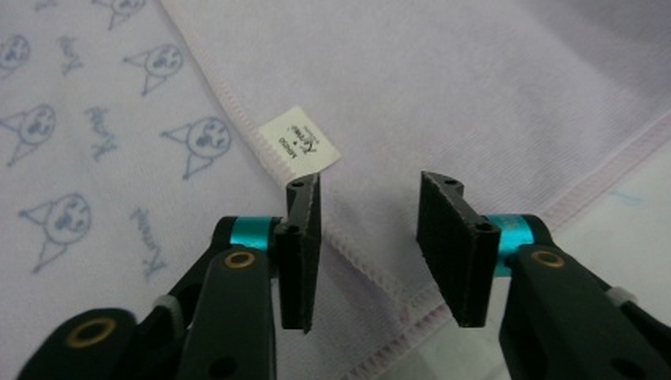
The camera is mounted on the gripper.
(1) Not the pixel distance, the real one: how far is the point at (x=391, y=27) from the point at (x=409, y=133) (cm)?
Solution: 6
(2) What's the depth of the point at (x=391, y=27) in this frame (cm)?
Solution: 18
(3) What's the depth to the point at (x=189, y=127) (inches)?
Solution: 6
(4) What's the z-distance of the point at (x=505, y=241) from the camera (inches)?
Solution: 3
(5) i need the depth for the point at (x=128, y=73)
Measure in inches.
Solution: 7
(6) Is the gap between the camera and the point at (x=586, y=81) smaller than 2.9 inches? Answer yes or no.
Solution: No
